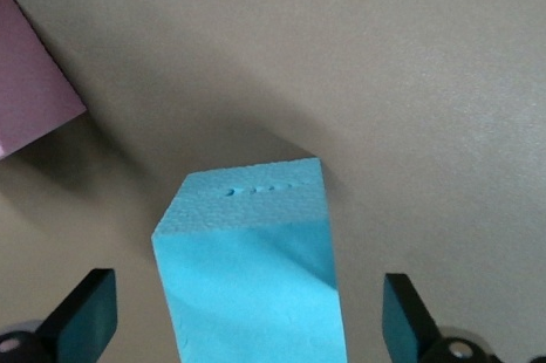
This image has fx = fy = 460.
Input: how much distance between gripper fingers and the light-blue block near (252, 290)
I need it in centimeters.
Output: Around 1.4 cm, I'd say.
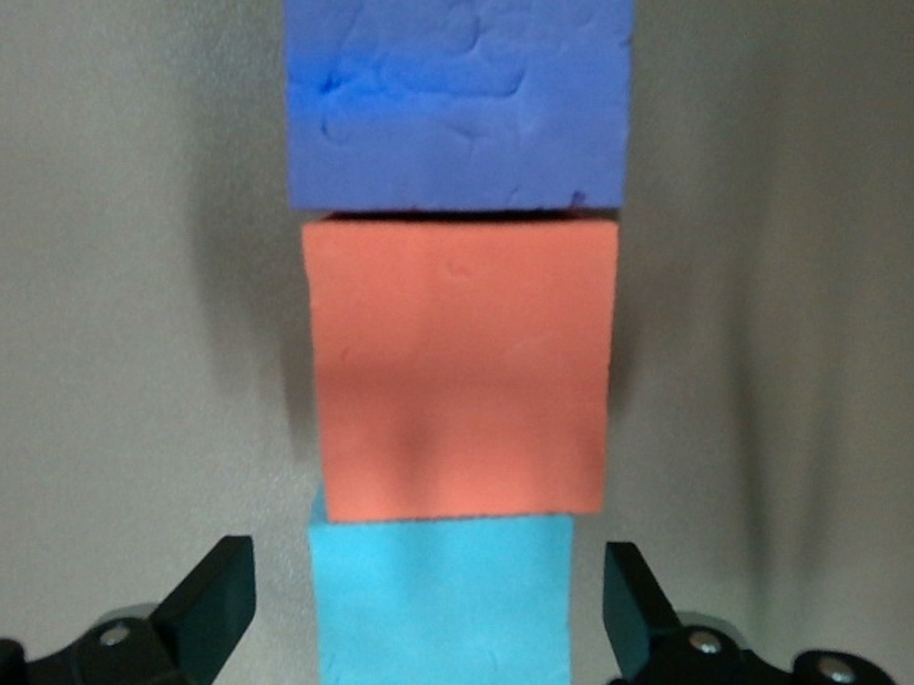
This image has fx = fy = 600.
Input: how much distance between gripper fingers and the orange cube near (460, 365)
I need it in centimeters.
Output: Around 7.4 cm, I'd say.
